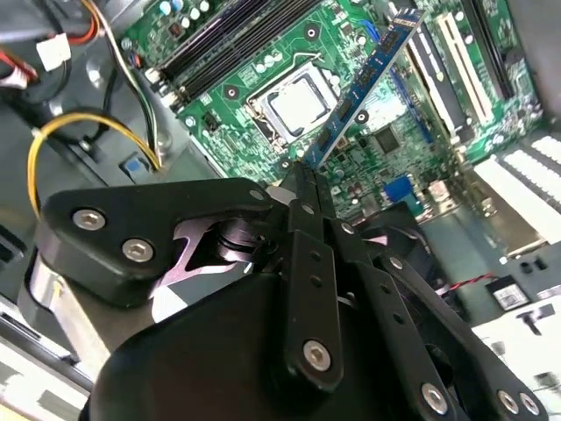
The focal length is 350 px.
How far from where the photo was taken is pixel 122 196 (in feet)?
0.284

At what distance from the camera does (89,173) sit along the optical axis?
328 millimetres

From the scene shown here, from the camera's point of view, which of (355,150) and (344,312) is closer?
(344,312)

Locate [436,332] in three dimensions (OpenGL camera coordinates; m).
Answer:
(0.046, -0.037, -0.102)

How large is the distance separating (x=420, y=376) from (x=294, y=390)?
28 mm

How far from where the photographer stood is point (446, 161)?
261 millimetres

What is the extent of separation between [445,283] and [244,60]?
206 mm

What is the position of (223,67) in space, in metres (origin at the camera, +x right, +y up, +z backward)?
(-0.043, 0.106, -0.262)

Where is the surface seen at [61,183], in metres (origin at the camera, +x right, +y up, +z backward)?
(-0.184, 0.020, -0.291)

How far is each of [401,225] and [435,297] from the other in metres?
0.141

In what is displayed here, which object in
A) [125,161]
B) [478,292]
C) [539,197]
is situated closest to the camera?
[478,292]

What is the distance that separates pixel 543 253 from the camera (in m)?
0.197

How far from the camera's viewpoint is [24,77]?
0.733 ft

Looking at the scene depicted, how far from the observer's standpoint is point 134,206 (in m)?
0.086

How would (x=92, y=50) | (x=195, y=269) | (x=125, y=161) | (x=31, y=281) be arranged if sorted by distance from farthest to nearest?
1. (x=125, y=161)
2. (x=92, y=50)
3. (x=195, y=269)
4. (x=31, y=281)

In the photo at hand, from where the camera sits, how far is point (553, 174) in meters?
0.238

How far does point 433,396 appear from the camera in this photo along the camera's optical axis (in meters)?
0.067

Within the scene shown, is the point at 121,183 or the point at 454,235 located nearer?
the point at 454,235

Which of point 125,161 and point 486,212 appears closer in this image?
point 486,212

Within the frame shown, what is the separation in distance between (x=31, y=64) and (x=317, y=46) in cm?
19.9

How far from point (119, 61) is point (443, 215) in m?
0.277

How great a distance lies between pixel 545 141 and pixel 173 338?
31.1cm

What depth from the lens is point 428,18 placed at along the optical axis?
0.789 ft
